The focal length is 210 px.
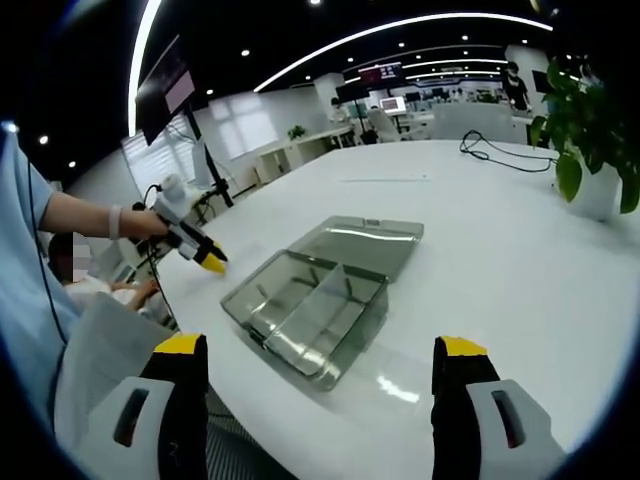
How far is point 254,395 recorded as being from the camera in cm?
16.5

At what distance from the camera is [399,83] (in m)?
1.90

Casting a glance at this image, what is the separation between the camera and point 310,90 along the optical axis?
17.861 feet

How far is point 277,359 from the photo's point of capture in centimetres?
19.8

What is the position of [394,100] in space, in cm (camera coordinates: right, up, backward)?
(94.9, 187.1, -215.5)

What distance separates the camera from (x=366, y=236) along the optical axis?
29.6 cm

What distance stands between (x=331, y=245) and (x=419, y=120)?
101.81 inches

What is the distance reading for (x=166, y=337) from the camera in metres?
0.24

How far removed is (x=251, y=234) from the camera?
0.51 metres

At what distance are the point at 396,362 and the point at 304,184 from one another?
68.1cm

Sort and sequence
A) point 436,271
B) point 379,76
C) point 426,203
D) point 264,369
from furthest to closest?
point 379,76
point 426,203
point 436,271
point 264,369

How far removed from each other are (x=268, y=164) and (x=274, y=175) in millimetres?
308

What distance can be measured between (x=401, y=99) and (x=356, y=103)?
3.712 feet

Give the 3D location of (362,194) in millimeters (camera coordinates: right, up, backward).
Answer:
(101, 123, -499)

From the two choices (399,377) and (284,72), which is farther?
(284,72)

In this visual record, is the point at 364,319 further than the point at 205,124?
No

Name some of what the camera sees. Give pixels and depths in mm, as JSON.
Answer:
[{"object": "box", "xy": [310, 309], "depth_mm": 197}]

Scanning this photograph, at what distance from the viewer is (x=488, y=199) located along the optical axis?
311 millimetres
